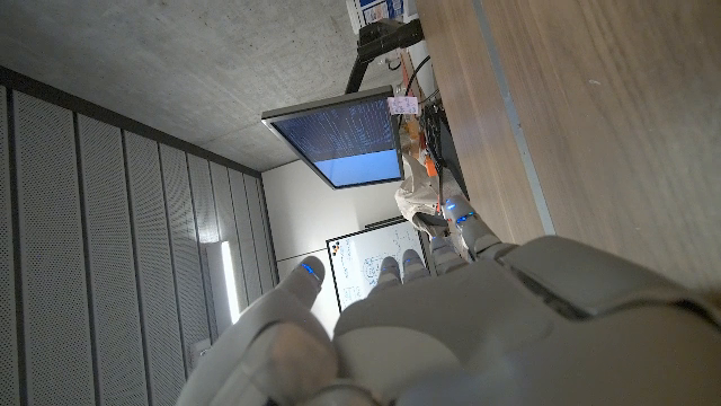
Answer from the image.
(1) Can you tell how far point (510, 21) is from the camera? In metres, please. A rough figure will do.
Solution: Close to 0.2 m.
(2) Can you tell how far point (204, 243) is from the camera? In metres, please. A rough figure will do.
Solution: Close to 1.7 m.
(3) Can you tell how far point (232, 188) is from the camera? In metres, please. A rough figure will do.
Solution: Close to 2.1 m.
